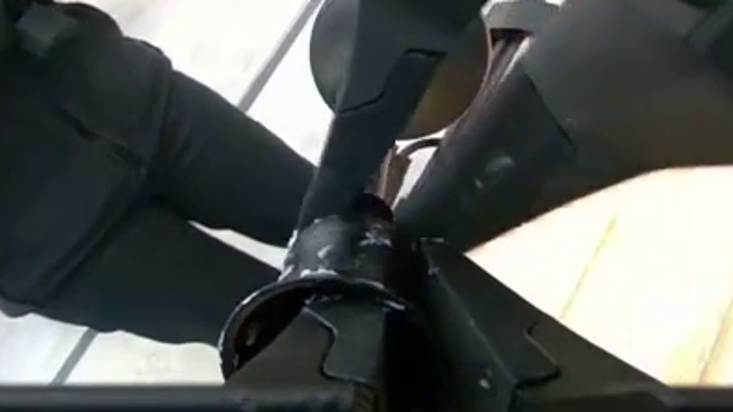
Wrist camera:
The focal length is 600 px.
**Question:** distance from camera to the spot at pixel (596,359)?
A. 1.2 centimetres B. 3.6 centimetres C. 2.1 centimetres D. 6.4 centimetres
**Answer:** D.

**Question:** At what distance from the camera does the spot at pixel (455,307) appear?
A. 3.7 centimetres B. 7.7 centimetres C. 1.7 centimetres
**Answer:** B.

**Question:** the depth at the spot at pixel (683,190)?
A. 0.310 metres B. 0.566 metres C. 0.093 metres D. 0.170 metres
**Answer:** A.

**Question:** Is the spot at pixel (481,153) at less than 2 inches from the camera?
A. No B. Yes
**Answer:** A.

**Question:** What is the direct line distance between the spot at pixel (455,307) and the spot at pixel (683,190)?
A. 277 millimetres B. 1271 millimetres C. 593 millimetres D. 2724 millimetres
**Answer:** A.

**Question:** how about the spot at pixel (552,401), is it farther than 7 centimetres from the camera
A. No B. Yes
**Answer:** A.

